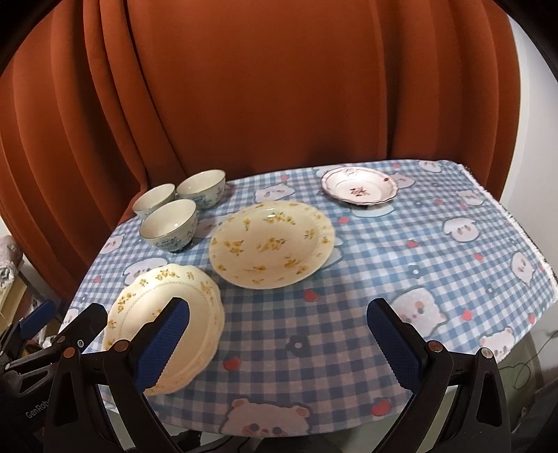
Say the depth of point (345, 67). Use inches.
15.3 inches.

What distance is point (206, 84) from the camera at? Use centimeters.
41.0 centimeters.

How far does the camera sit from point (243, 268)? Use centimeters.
32.6 centimeters.

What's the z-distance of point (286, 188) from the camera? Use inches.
21.0 inches.

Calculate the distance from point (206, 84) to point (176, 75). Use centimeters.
8.6 centimeters.

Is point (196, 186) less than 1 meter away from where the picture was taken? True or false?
True.

